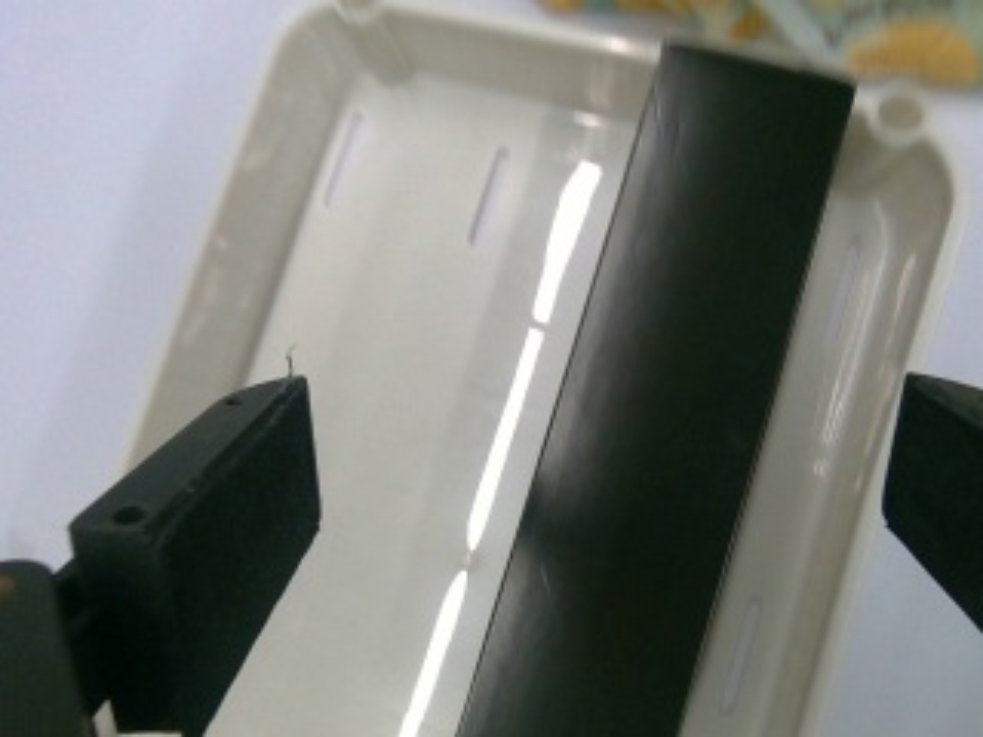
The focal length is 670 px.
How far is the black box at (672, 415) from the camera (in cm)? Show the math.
Real size: about 4.5 cm
Endpoints: (564, 383), (761, 441)
Size in pixels = sqrt((761 - 564)^2 + (441 - 383)^2) = 205 px
Distance from the camera = focal length * real size / size in pixels = 670 * 4.5 / 205 = 14.7 cm
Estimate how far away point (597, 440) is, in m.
0.151
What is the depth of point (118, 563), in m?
0.061
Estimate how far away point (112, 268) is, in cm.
24.7
